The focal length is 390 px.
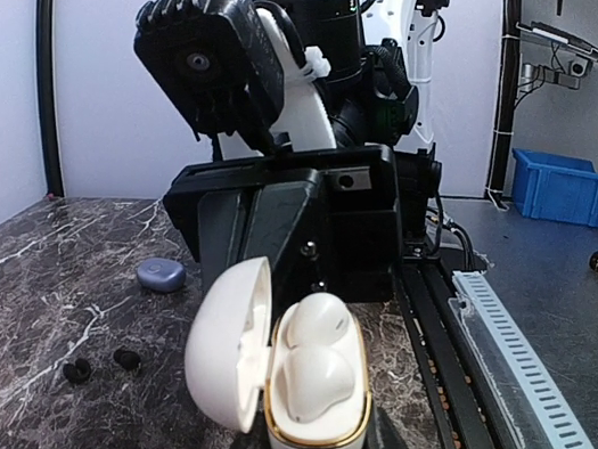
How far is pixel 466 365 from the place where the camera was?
0.33 m

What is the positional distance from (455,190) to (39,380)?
80.3 cm

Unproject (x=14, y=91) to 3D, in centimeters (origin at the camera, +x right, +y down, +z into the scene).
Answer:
(-60.9, -27.9, 64.7)

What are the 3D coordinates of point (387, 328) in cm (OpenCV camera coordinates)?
(9.1, 10.7, 38.4)

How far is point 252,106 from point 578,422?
34.0 centimetres

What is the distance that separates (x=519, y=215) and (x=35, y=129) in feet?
3.50

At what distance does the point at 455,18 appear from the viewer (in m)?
0.67

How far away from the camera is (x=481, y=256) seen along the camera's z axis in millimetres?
528

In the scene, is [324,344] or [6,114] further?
[6,114]

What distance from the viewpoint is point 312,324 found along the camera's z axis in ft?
0.30

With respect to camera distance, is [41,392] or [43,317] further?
[43,317]

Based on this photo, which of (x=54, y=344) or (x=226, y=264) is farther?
(x=54, y=344)

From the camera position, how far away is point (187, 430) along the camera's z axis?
259 millimetres

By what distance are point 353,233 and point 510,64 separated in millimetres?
730

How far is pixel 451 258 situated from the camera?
1.750ft

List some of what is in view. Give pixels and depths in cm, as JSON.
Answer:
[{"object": "open case", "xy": [312, 411], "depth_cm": 7.1}]

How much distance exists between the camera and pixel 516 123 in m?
0.83

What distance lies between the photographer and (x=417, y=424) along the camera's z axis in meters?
0.27
